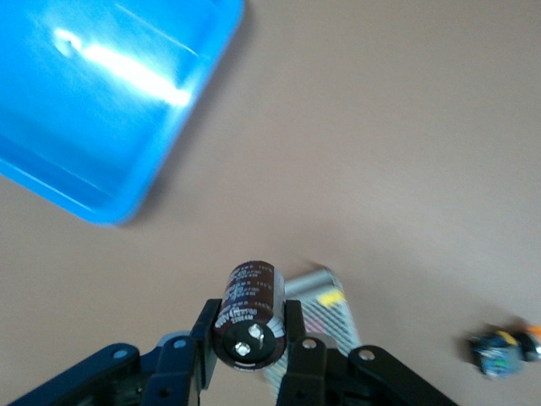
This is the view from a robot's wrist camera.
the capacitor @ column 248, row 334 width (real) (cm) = 2.8
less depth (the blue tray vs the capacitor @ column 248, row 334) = capacitor
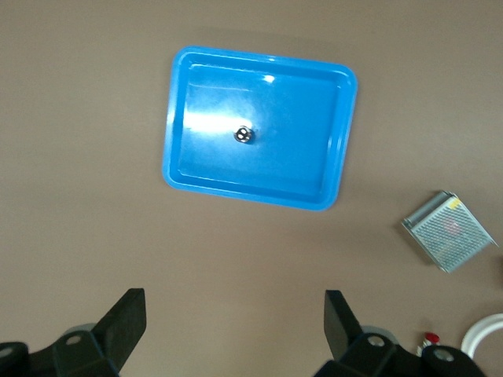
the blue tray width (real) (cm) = 33.5
